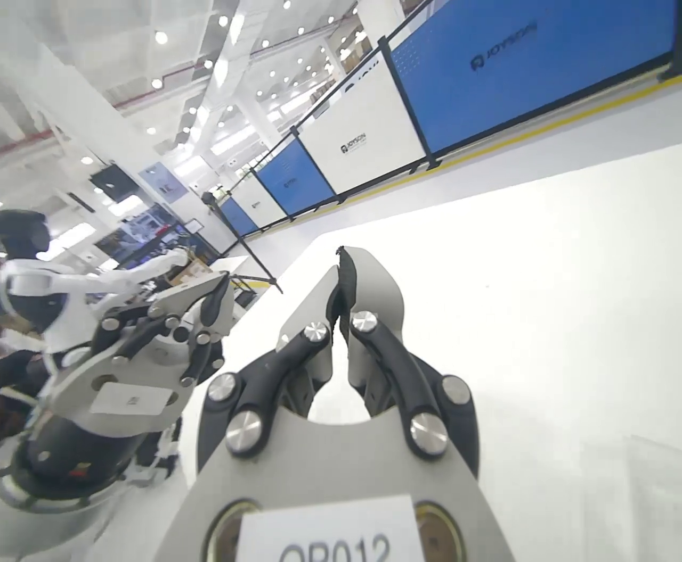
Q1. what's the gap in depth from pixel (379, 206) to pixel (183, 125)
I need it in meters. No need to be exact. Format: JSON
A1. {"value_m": 3.0}

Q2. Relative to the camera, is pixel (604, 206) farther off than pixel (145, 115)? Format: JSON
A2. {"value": false}

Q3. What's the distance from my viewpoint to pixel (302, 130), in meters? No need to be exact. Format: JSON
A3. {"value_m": 2.8}

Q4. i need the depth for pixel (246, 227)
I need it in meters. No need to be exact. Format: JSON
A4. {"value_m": 5.0}

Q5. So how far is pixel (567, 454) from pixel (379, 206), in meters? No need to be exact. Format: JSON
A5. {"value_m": 2.4}

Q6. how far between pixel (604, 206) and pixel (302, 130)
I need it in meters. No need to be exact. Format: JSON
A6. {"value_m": 3.1}

